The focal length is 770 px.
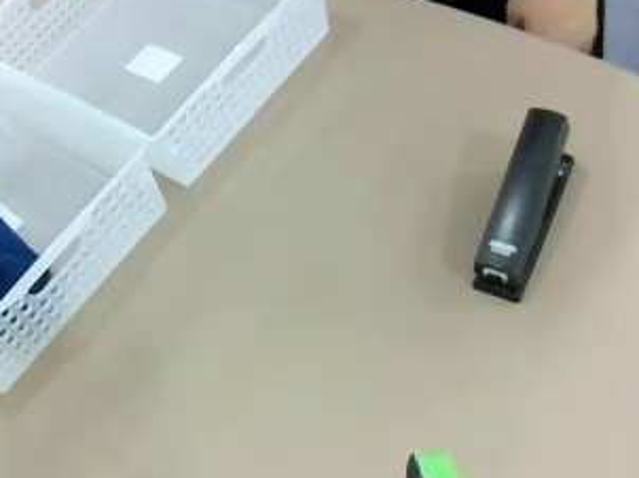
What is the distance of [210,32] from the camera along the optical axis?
68.5 centimetres

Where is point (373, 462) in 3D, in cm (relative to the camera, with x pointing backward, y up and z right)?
(-44.5, -13.2, 3.5)

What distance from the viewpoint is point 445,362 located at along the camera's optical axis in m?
0.469

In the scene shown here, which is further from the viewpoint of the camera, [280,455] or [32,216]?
[32,216]

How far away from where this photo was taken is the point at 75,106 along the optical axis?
1.870 ft

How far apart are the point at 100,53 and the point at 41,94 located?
0.132 meters

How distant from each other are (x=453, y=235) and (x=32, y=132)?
400 mm

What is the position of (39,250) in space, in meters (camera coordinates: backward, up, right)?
(-0.593, -0.009, -0.226)

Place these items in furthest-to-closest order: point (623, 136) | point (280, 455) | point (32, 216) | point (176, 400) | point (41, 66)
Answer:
point (41, 66) → point (32, 216) → point (623, 136) → point (176, 400) → point (280, 455)

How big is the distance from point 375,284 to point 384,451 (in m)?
0.115

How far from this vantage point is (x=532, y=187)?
466mm

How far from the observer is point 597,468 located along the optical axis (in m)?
0.413

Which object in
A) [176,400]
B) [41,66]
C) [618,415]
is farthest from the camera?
[41,66]

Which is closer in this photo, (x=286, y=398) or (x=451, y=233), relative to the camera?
(x=286, y=398)

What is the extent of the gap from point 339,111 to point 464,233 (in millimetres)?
153

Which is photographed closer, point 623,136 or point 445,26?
point 623,136

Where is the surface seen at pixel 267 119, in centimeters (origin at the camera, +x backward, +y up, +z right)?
(-61.5, 9.6, -4.0)

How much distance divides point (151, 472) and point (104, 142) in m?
0.258

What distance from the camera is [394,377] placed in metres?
0.472

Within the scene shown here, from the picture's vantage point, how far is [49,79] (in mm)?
711

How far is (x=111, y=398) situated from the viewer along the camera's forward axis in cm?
50.6

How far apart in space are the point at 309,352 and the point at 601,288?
0.193 metres

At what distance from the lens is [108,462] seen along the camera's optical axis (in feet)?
1.576
